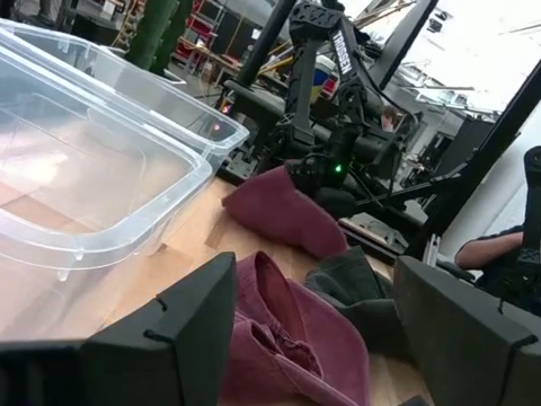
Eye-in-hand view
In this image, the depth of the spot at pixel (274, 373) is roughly 0.27 meters.
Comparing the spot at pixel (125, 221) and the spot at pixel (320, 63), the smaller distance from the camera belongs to the spot at pixel (125, 221).
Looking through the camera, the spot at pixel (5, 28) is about 0.40 meters away.
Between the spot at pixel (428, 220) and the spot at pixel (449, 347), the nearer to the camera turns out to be the spot at pixel (449, 347).
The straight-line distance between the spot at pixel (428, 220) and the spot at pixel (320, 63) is 0.40 meters.
